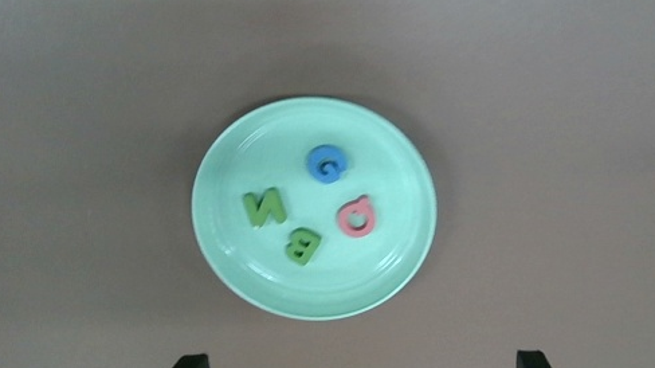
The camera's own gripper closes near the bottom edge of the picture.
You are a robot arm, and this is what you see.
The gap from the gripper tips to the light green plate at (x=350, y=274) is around 0.31 meters.
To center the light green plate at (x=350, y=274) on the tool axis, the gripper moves 0.03 meters left and 0.07 meters down.
